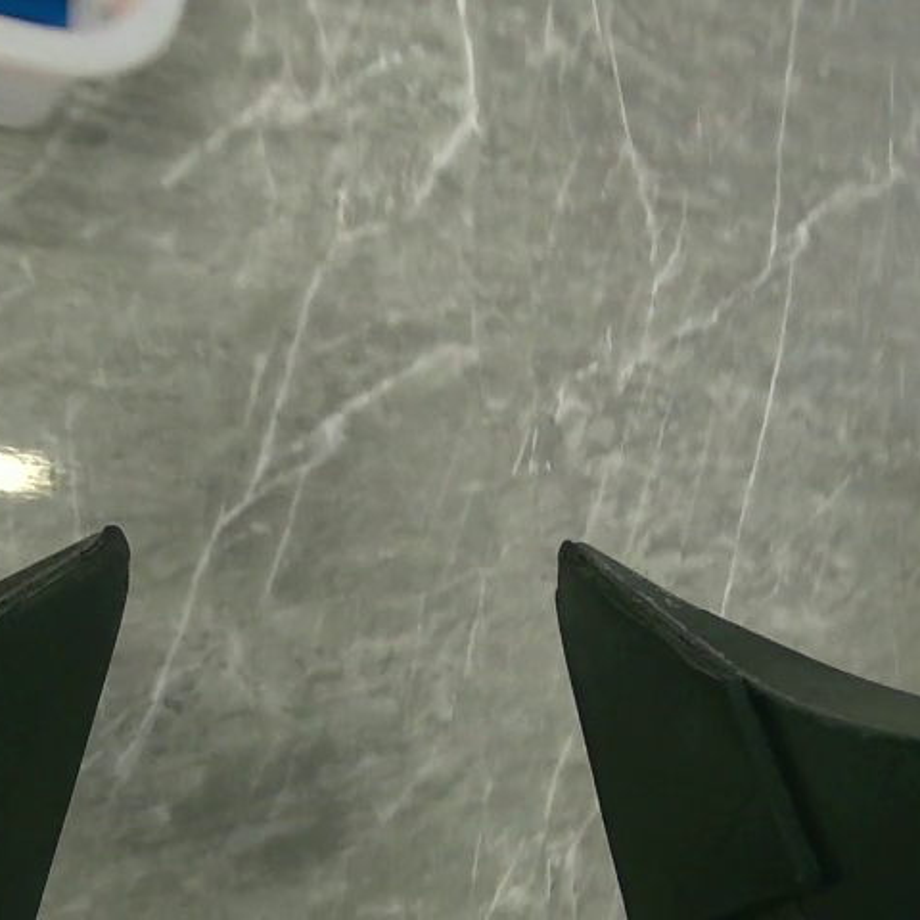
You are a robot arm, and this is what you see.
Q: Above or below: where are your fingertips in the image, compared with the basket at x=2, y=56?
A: In the image, the fingertips are below the basket at x=2, y=56.
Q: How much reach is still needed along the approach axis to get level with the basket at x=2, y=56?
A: 5.3in from the fingertips.
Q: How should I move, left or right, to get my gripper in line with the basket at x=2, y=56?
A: From what I can see, left.
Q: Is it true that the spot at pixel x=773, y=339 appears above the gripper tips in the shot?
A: Yes.
